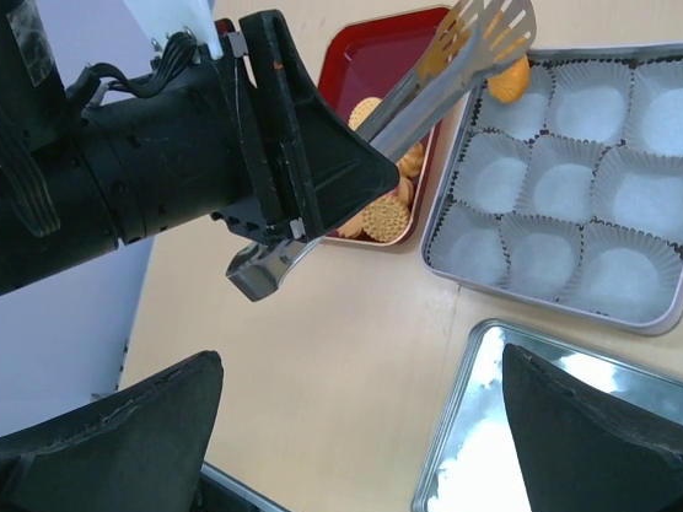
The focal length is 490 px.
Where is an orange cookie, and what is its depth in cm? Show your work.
Pixel: (387, 215)
Opposite edges: (369, 235), (401, 203)
Size in the image = sqrt((401 - 369)^2 + (235 - 203)^2) = 45 px
Physical size: about 4.2 cm
Distance = focal length * physical size / size in the image = 490 * 4.2 / 45 = 45.7 cm
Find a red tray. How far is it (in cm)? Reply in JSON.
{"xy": [370, 54], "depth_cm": 52.9}
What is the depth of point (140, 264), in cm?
75.4
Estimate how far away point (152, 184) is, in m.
0.19
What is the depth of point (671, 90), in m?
0.33
